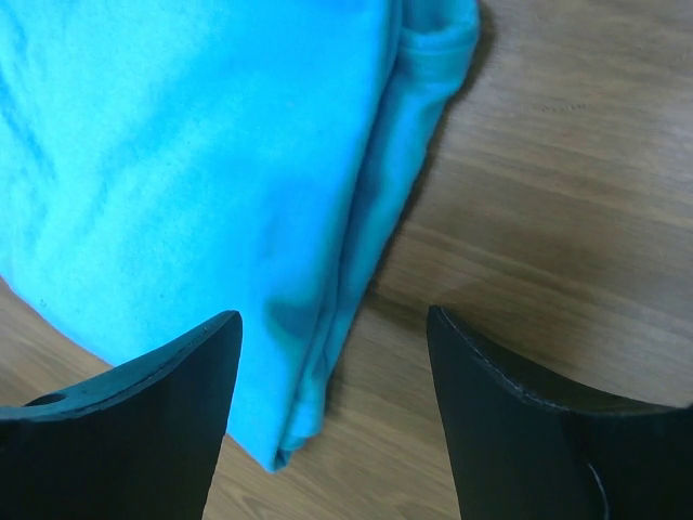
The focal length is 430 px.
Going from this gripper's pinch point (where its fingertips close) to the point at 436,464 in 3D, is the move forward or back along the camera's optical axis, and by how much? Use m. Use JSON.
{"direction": "forward", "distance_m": 0.022}

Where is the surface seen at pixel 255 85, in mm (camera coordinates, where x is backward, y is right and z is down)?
(-133, -29, -56)

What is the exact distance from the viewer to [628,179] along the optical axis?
0.359ft

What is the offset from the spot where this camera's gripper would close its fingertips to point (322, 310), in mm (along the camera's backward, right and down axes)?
(-5, -4, -2)

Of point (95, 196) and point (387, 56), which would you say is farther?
point (95, 196)

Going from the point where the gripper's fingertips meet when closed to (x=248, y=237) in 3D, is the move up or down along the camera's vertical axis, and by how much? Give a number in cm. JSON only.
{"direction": "up", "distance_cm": 2.8}

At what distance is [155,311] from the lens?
19.0 cm

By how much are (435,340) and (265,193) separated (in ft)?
0.241

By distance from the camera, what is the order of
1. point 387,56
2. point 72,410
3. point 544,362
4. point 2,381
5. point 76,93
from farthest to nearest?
point 2,381, point 76,93, point 544,362, point 387,56, point 72,410

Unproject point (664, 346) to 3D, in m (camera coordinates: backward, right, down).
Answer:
(-0.118, 0.088, 0.023)

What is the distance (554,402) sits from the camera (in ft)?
0.228

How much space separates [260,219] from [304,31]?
0.060 m

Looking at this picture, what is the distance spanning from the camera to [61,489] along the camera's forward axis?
0.060m

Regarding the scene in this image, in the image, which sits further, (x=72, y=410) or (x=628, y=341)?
(x=628, y=341)

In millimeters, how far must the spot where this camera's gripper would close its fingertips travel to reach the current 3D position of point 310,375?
32

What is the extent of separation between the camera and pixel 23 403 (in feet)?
1.232

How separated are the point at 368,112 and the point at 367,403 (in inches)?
4.62

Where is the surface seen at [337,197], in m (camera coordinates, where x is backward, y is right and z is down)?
(-0.131, -0.004, -0.020)

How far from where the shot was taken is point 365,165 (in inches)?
5.19

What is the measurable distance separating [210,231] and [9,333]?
29.3cm

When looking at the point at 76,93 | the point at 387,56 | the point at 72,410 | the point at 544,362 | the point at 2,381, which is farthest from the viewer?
the point at 2,381

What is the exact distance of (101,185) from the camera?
0.185 m

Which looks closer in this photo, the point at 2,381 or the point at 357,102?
the point at 357,102

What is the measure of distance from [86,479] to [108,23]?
0.524 ft

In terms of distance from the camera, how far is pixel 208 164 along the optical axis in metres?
0.151

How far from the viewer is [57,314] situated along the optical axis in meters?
0.223

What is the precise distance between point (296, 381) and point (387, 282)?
5.4cm
